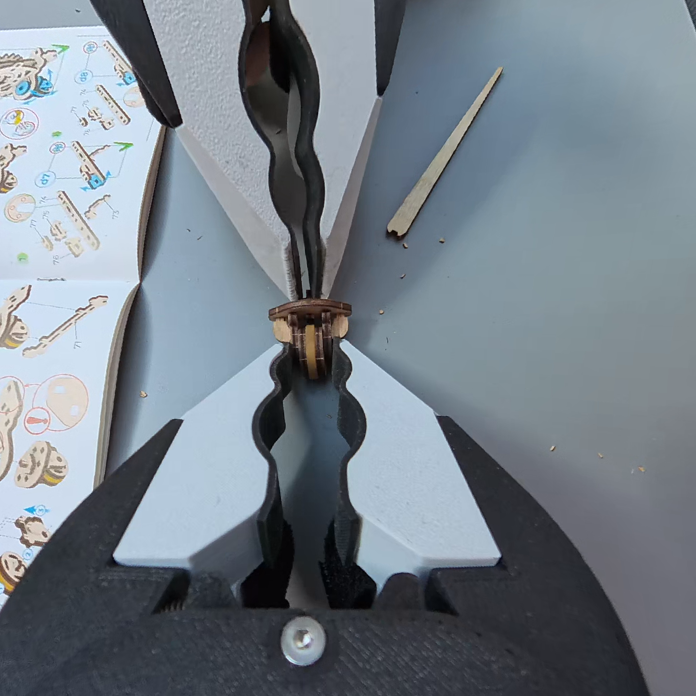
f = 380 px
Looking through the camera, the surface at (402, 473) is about 3.1 inches away.
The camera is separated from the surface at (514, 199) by 7.2 inches.
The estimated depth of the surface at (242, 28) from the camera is 4.2 inches.
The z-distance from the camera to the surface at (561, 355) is 6.3 inches.
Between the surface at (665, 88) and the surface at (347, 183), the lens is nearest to the surface at (347, 183).
